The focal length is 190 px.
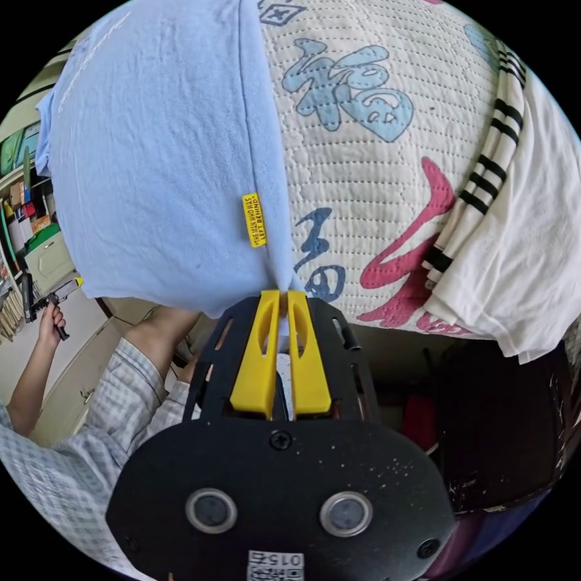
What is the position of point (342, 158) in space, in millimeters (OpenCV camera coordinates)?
(42, -107, 128)

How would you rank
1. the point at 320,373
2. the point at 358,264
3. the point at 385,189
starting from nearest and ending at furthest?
the point at 320,373
the point at 385,189
the point at 358,264

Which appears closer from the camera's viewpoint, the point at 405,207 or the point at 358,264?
the point at 405,207

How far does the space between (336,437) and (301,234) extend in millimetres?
164

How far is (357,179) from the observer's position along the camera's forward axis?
0.14 m

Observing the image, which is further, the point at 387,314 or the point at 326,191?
the point at 387,314

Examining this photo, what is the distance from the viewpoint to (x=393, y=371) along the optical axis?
3.878 feet

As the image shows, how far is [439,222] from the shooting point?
0.450ft

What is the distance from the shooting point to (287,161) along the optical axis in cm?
14.1

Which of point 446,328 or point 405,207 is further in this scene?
point 446,328

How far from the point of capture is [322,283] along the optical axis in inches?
7.93

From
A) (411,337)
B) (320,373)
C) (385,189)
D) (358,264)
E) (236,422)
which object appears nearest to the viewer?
(236,422)

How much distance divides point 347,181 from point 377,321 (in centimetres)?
17.7

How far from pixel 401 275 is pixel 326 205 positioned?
0.340 feet

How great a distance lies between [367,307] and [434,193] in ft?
0.47

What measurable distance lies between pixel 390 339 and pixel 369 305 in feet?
3.37

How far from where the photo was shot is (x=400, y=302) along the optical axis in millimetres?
194

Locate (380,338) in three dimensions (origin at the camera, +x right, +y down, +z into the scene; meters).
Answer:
(0.558, 0.289, 1.053)

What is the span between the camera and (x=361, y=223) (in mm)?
156

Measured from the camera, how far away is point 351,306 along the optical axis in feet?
0.71

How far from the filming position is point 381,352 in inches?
43.76

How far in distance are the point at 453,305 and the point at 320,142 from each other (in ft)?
0.62

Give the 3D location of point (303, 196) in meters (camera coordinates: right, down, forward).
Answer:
(0.012, -0.085, 0.158)
